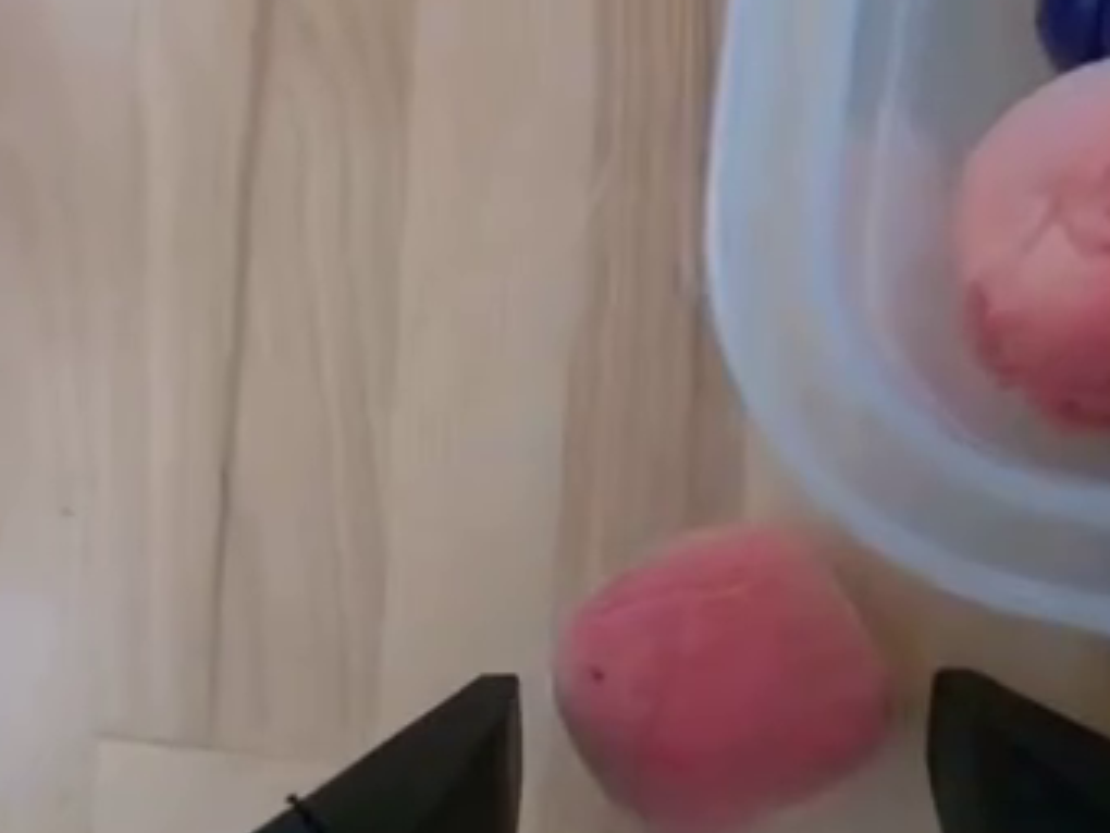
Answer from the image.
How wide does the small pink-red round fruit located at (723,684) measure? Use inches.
To grasp the small pink-red round fruit located at (723,684), the gripper must open about 1.3 inches.
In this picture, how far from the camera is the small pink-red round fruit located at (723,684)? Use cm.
Along the camera's viewing axis, the small pink-red round fruit located at (723,684) is 10.2 centimetres out.
